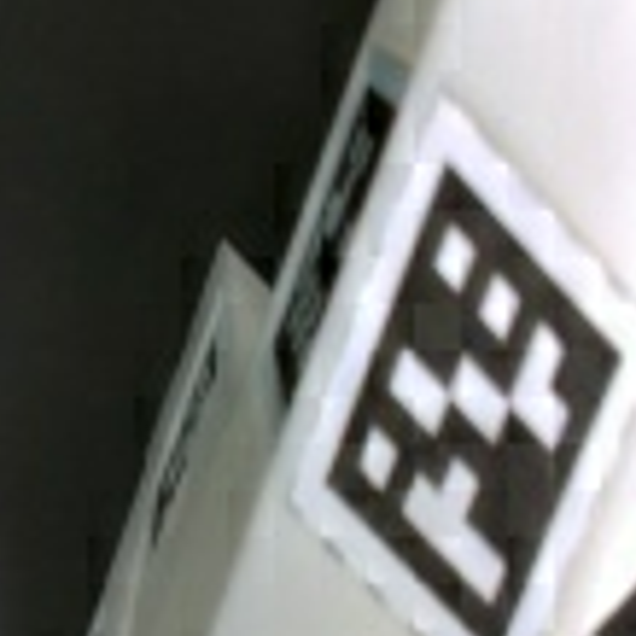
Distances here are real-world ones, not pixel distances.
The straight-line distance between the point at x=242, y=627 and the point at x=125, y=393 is 4 in.
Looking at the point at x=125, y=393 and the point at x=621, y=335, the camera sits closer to the point at x=621, y=335.
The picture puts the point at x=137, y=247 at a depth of 7 in.
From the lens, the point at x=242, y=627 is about 3 in away.
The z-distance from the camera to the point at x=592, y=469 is 3 in.
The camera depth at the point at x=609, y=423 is 3 in.
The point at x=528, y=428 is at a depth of 3 in.
